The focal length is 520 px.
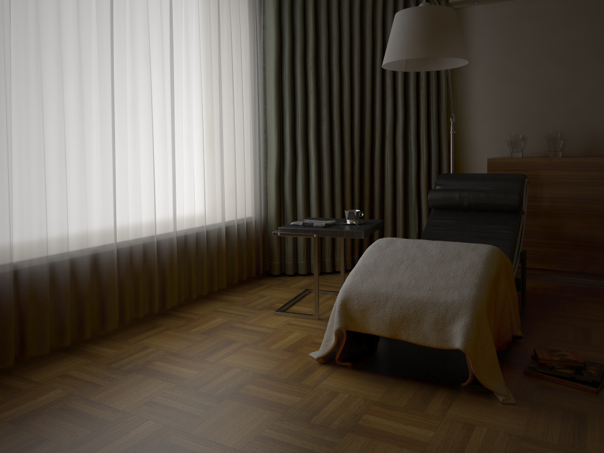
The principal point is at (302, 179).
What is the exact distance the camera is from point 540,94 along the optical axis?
164 inches

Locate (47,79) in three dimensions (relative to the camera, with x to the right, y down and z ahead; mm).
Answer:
(-1196, -471, 2447)

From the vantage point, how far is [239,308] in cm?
321

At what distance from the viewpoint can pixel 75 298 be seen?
2.59 m

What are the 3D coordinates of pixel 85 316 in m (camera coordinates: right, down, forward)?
(-1.08, 0.68, 2.59)

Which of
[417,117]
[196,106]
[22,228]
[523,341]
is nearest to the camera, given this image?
[22,228]

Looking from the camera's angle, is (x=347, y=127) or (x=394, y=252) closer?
(x=394, y=252)

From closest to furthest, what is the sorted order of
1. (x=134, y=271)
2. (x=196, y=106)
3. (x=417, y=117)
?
(x=134, y=271), (x=196, y=106), (x=417, y=117)

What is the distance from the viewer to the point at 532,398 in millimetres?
2001

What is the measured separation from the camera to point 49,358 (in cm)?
246

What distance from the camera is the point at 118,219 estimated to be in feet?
9.27

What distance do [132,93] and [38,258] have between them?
998 mm

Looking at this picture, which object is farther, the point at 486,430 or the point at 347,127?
the point at 347,127

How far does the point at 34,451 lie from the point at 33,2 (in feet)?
6.05

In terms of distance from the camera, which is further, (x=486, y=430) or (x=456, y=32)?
(x=456, y=32)

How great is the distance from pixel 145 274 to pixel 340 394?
1440 millimetres

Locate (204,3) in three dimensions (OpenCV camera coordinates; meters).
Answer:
(-0.63, -1.15, 3.40)

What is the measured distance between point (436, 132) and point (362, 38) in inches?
38.4

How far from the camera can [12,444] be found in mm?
1728

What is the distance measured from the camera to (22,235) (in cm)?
234

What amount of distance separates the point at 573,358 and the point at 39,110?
2.57 metres

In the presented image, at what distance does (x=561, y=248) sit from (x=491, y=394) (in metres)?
2.07

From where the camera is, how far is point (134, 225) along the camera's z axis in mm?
2898
